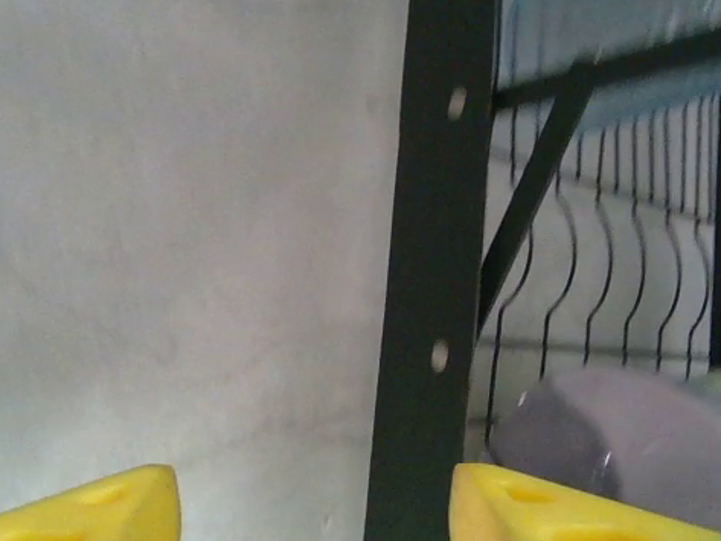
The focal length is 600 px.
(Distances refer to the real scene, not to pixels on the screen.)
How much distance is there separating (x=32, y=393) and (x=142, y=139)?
9.8cm

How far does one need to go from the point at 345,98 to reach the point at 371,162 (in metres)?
0.031

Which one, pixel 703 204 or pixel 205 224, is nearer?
pixel 205 224

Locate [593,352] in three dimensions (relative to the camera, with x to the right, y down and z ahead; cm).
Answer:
(12.7, 4.5, 33.8)

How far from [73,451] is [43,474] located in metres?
0.012

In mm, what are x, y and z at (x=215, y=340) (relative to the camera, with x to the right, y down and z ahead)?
(-57, 28, 232)

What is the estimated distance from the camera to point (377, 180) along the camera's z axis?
0.920ft

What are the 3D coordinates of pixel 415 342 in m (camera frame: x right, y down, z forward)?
(0.021, 0.027, 0.230)

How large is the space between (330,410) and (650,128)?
0.266 m

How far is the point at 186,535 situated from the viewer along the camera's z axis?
0.732 ft

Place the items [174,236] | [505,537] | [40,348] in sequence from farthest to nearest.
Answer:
[174,236]
[40,348]
[505,537]

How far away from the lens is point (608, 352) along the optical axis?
1.136ft

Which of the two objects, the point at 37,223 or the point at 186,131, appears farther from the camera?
the point at 186,131

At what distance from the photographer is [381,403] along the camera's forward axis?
0.788 feet

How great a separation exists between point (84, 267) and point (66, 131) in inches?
1.88

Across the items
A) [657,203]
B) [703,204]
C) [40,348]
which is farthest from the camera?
[703,204]

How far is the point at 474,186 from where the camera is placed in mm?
217

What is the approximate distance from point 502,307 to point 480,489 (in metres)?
0.218

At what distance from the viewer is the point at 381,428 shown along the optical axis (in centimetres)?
23.8

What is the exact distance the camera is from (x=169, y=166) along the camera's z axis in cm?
22.2

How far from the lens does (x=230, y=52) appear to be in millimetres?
238

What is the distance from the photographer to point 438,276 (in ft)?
0.739

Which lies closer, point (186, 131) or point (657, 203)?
point (186, 131)
